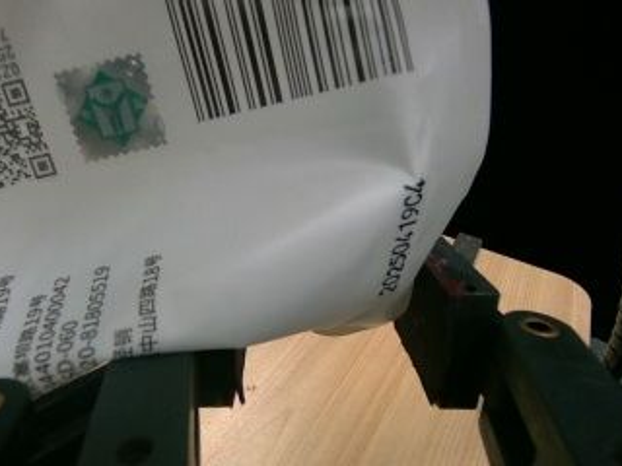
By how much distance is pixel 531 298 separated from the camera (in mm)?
318

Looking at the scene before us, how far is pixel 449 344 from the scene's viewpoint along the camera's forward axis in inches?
2.90

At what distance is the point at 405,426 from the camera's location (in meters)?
0.218

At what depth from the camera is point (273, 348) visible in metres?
0.252

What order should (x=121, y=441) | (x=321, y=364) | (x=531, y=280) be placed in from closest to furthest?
1. (x=121, y=441)
2. (x=321, y=364)
3. (x=531, y=280)

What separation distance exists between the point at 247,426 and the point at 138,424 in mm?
176

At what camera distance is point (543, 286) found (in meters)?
0.329

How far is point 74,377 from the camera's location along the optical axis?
0.060 metres

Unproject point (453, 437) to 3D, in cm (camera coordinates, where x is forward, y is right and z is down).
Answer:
(21.6, 7.1, 10.3)

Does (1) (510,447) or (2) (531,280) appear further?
(2) (531,280)

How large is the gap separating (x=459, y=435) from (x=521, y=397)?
0.179 metres

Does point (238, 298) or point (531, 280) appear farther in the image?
point (531, 280)

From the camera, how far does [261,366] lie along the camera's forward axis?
24.0cm

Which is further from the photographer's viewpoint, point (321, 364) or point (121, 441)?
point (321, 364)

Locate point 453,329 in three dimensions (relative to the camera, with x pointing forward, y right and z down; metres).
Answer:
(0.073, 0.024, 0.016)

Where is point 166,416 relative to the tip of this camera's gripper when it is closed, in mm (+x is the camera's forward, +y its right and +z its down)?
(-64, -19, 15)

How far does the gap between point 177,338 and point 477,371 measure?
0.052 m

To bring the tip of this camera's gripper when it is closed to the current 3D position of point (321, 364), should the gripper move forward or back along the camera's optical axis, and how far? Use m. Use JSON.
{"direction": "forward", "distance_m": 0.132}

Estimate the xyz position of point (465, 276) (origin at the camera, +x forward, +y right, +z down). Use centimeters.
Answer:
(7.8, 2.8, 0.8)

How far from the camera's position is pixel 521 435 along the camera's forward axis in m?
0.067

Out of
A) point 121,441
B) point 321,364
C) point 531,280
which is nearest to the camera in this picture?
point 121,441

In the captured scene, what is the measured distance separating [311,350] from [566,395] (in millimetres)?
205

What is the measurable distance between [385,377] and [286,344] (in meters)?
0.060

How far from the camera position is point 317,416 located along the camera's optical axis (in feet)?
0.711

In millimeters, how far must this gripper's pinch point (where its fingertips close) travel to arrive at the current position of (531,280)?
278

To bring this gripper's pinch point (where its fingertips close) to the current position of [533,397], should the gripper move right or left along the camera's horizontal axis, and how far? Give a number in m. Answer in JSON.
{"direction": "right", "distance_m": 0.029}

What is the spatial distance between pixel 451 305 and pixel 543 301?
0.284 meters
